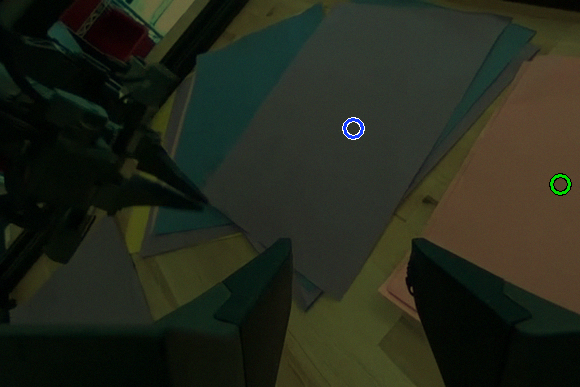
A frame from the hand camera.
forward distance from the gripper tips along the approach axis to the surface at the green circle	0.138 m
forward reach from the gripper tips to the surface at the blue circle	0.267 m
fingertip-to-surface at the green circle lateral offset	right: 0.158 m
